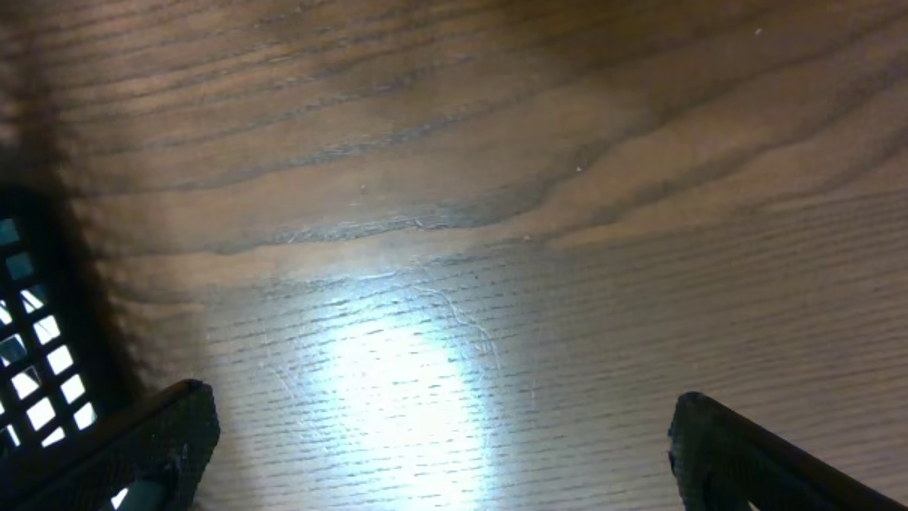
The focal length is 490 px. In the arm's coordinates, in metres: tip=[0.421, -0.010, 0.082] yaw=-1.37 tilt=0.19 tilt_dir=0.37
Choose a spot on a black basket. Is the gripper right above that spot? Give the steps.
Black basket: pixel (42, 376)
Going straight down, the gripper lands at: (448, 277)
Gap right in the picture ~ -0.141 m
Gap up in the picture ~ -0.029 m
Picture right, in the arm's axes = (cos(yaw), sin(yaw)) = (cos(-1.37), sin(-1.37)) = (0.199, -0.980)
Picture up, in the arm's axes = (-sin(yaw), cos(yaw)) = (0.980, 0.199)
Move = gap right * picture right + gap up * picture up = -0.141 * (0.199, -0.980) + (-0.029) * (0.980, 0.199) = (-0.056, 0.132) m
New position = tip + move = (0.421, -0.010) + (-0.056, 0.132) = (0.365, 0.122) m
Distance to move = sqrt((-0.056)**2 + 0.132**2) = 0.143 m
Lined up (within 0.02 m)? 0.143 >= 0.02, so no
